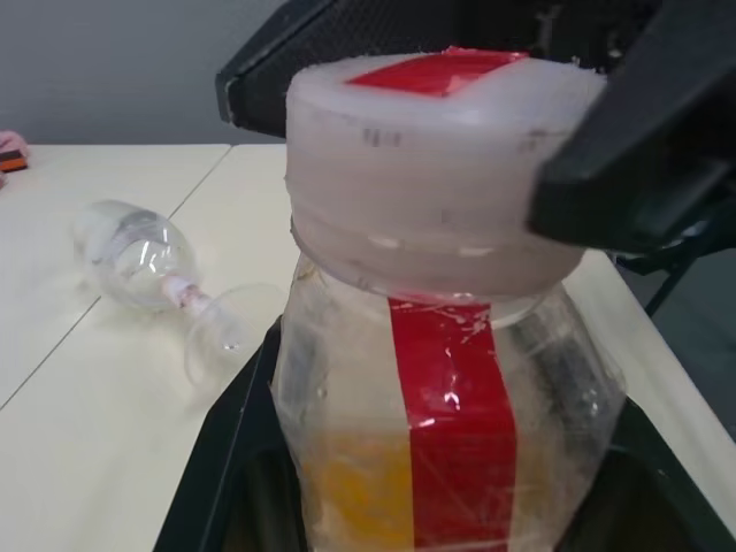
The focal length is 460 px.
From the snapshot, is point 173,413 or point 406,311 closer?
point 406,311

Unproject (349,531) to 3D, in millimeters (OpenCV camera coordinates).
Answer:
(-3, 34, 61)

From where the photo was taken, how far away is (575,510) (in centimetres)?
6.2

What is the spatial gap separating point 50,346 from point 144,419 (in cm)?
10.8

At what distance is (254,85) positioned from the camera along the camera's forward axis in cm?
6.8

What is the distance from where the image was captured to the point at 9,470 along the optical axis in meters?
0.228

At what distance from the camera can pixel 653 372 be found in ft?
0.912

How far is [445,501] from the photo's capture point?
57 mm

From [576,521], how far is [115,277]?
0.297m

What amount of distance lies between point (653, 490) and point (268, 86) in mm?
77

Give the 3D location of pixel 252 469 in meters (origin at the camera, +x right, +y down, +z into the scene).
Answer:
(-0.015, 0.024, 0.057)

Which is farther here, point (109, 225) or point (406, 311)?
point (109, 225)

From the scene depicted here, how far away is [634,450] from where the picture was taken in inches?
2.37

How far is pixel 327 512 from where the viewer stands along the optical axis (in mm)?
61

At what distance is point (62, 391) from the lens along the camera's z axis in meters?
0.270

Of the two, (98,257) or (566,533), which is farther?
(98,257)

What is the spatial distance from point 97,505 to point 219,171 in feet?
1.350

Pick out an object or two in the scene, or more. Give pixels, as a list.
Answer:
- red label strip (450, 438)
- wine glass (161, 263)
